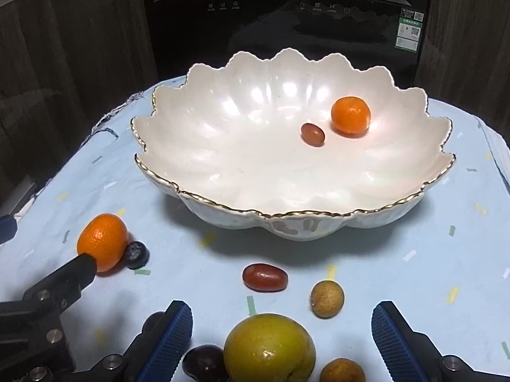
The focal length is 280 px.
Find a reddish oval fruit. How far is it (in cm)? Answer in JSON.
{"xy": [260, 277], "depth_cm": 18.4}
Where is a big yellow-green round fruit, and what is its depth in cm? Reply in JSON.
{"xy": [268, 350], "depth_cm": 12.3}
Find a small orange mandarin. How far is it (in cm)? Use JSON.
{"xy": [104, 239], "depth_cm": 17.7}
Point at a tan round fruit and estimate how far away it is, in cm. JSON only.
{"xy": [343, 377], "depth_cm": 13.4}
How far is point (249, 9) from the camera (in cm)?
43.3
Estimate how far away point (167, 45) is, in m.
0.523
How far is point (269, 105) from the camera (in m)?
0.324
